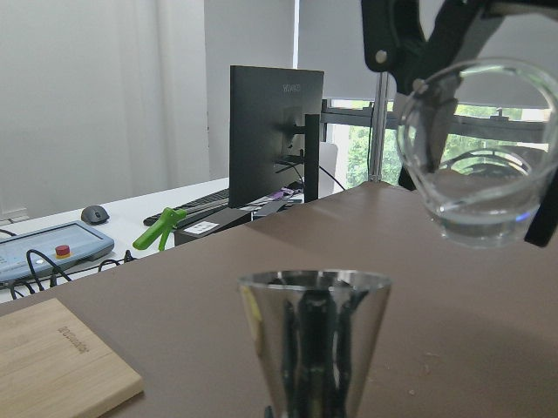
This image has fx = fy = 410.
1. Judging from the image, how far is the spot at x=30, y=328 from the spot at x=387, y=95?
1: 109.1 centimetres
2: 24.0 centimetres
3: 232.6 centimetres
4: 51.2 centimetres
1
2. Is the spot at x=496, y=230 less than 6 centimetres from the camera?
1: Yes
2: No
2
3. Work out whether the spot at x=226, y=359 or the spot at x=387, y=95 is the more distant one.
1: the spot at x=226, y=359
2: the spot at x=387, y=95
2
4. Distance of the spot at x=84, y=84 relative to the spot at x=226, y=359?
1: 247.3 centimetres
2: 359.3 centimetres
1
5. How far away from the viewer does the spot at x=317, y=281 sit?
1: 46.5 centimetres
2: 32.2 centimetres
3: 15.4 centimetres
4: 22.3 centimetres
4
6. Say whether the spot at x=224, y=344 is located less than 28 centimetres from the camera that shot this.
1: No
2: Yes
1
7. I'm trying to tell which is farther from the camera, the spot at x=30, y=328 or the spot at x=84, y=84.
1: the spot at x=84, y=84
2: the spot at x=30, y=328
1
8. What is the distance between the spot at x=224, y=344 and the spot at x=317, y=281, measured point to point?
1: 50.7 centimetres
2: 78.1 centimetres
3: 32.9 centimetres
3
